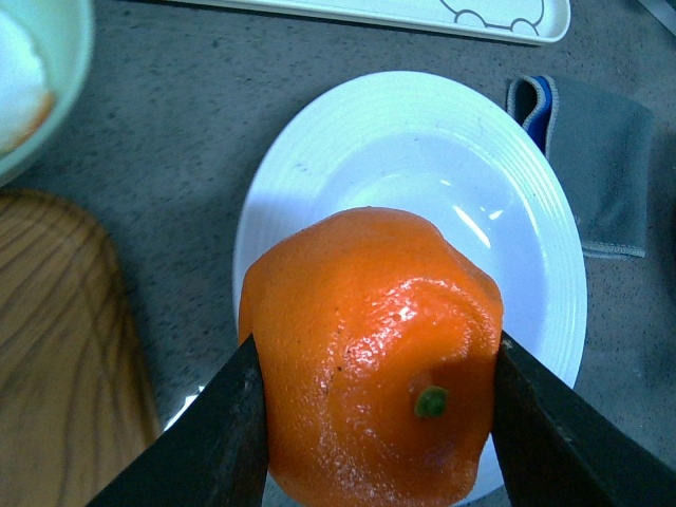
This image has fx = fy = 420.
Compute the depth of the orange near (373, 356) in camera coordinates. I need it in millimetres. Around 79 millimetres.
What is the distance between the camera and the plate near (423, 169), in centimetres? Around 23.8 centimetres.
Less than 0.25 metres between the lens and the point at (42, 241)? Yes.
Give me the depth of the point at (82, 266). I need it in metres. Around 0.161 metres.
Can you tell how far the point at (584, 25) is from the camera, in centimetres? Around 37.7 centimetres.
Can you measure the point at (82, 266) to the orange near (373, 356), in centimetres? Around 13.4 centimetres.
